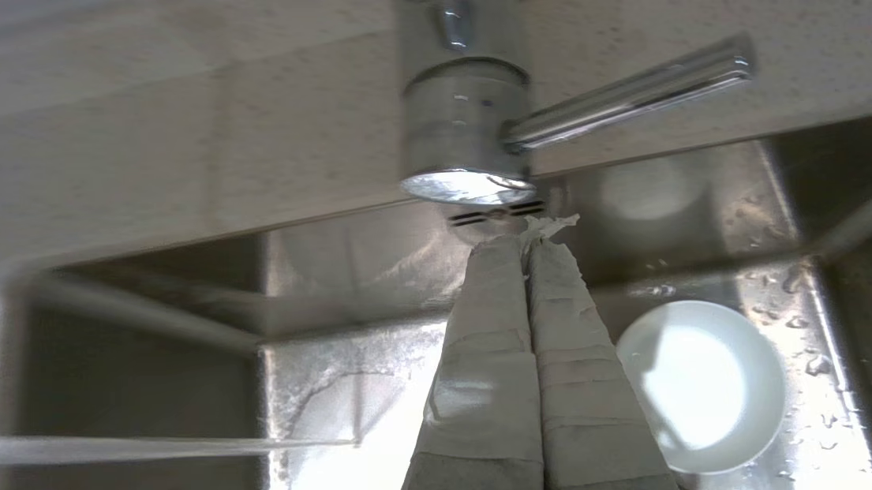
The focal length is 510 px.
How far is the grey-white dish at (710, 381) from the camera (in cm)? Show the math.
Actual size ≈ 13.0 cm
Opposite edges: (674, 301), (747, 463)
Size in the image = sqrt((747 - 674)^2 + (463 - 301)^2) = 178 px
Depth = focal length * actual size / size in the image = 510 * 13.0 / 178 = 37.2 cm
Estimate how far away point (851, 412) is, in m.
0.369
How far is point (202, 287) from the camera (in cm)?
31.5
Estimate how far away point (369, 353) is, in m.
0.443
